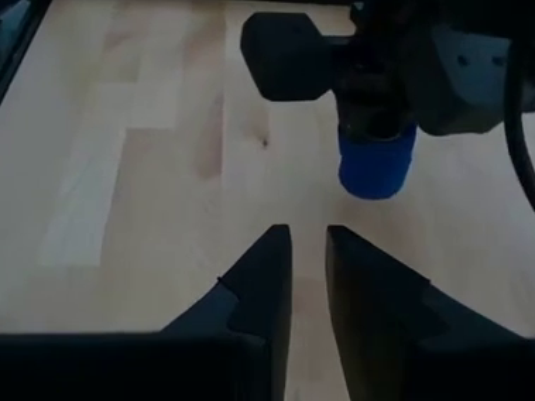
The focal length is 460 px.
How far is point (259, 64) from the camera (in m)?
0.24
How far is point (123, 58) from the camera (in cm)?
47.2
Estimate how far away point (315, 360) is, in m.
0.29
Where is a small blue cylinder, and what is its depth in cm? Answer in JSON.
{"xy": [374, 168], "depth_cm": 31.1}
